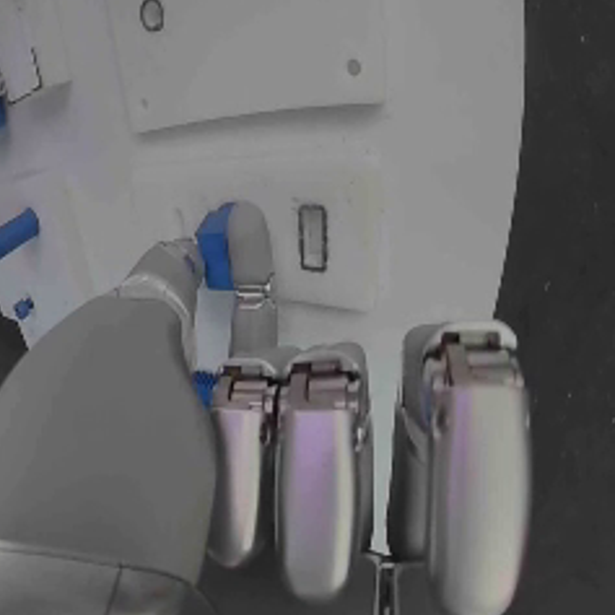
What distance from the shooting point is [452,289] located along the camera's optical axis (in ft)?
0.49

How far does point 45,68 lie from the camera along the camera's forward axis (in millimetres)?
130

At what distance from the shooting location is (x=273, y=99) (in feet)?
0.41

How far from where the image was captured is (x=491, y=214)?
131 millimetres

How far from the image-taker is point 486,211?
13.1 centimetres

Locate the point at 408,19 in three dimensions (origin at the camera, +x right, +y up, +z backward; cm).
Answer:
(4.0, 7.9, -10.9)

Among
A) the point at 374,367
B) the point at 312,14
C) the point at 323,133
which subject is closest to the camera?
the point at 312,14

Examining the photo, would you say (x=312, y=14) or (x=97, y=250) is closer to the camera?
(x=312, y=14)

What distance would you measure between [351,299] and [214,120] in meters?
0.09

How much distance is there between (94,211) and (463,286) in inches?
7.86

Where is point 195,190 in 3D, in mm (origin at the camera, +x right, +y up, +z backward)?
(-49, 43, -151)

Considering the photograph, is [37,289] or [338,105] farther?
[37,289]

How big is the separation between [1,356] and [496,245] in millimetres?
512

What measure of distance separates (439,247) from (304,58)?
78mm

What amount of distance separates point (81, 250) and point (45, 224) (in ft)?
0.10

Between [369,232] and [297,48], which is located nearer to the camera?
[297,48]

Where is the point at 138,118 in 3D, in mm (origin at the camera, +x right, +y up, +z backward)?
(-75, 73, -141)

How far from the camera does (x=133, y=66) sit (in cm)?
13.0

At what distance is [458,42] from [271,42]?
0.219 feet

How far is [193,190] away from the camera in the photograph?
151mm

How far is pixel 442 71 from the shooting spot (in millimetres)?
114

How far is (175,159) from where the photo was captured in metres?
0.15

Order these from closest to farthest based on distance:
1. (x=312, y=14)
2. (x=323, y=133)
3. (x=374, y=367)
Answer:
(x=312, y=14), (x=323, y=133), (x=374, y=367)
